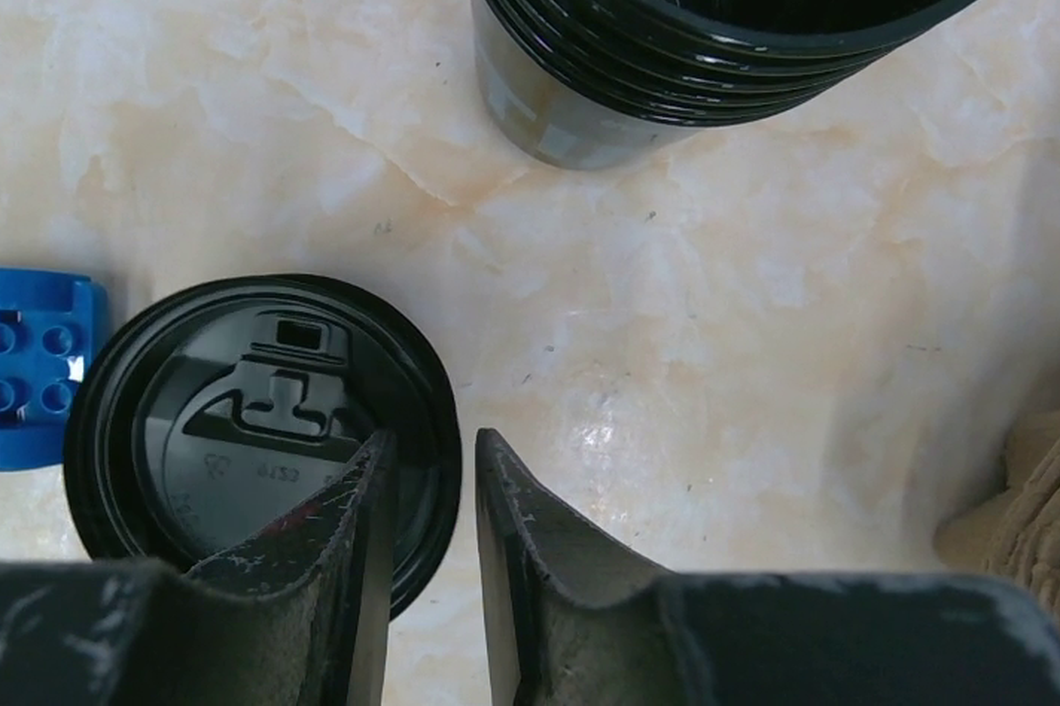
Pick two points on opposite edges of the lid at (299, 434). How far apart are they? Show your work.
Real size ~ 9.3 cm
Edge pixels: (78, 391), (461, 466)
Size in the image = sqrt((461 - 78)**2 + (466 - 391)**2) = 390 px
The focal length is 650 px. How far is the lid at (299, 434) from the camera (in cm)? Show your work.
Distance from the camera = focal length * real size / size in the image = 650 * 9.3 / 390 = 15.5 cm
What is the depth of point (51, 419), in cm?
18.3
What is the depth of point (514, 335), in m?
0.210
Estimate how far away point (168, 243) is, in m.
0.203
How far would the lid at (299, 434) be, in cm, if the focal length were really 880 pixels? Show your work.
Distance from the camera = focal length * real size / size in the image = 880 * 9.3 / 390 = 21.0 cm
